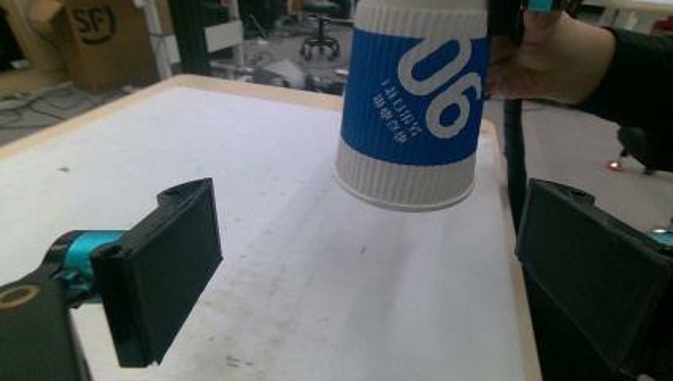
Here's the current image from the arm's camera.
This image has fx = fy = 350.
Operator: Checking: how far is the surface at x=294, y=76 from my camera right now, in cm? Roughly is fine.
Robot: 197 cm
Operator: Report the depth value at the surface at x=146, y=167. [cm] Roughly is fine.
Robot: 36 cm
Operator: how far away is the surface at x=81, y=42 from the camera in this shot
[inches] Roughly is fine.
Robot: 81 in
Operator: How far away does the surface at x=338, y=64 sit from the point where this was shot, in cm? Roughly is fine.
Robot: 315 cm
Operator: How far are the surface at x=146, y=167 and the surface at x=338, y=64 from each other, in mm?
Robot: 3018 mm
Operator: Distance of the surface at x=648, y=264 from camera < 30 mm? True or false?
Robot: False
